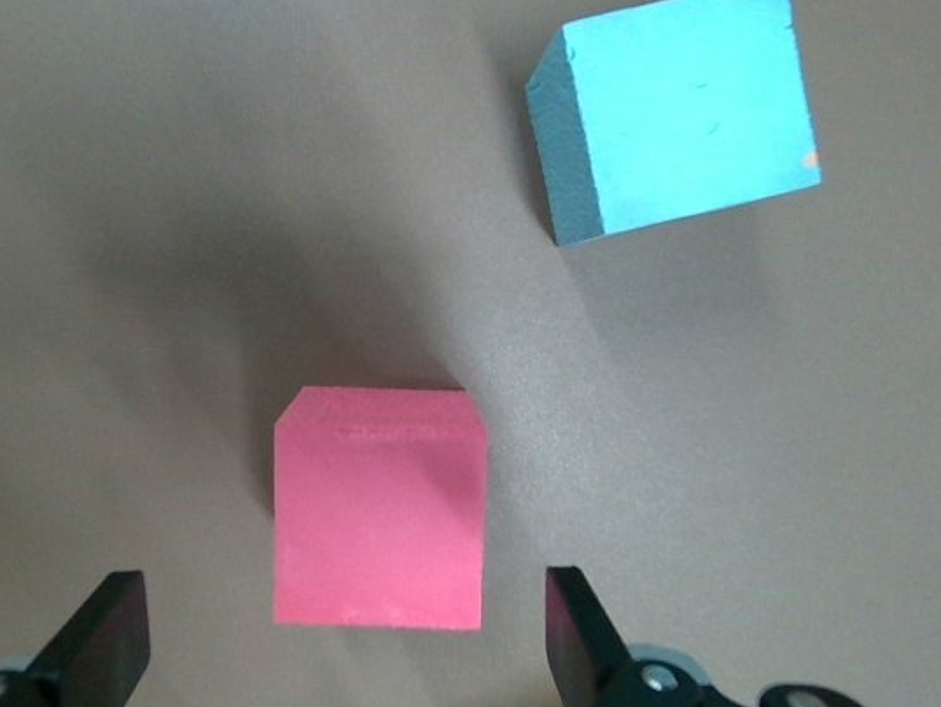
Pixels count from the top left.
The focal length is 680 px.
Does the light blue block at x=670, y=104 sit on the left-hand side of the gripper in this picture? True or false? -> false
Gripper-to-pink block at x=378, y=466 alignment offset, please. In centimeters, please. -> right 0.7 cm, up 1.9 cm
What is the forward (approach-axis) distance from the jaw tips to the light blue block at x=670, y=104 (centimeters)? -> 3.2 cm
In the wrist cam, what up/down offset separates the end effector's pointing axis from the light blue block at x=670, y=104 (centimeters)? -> up 11.8 cm
